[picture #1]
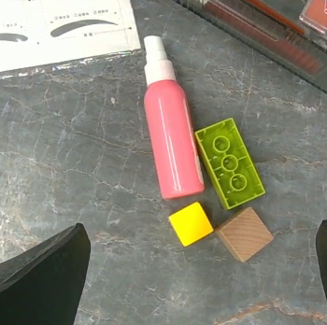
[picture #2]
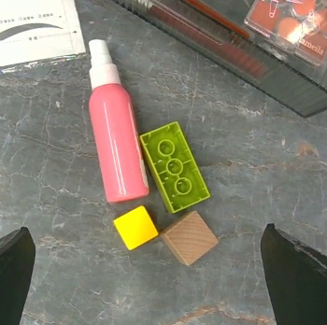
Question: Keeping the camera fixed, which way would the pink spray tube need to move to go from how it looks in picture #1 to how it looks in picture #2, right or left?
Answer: Left

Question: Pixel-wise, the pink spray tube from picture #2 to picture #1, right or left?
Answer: Right

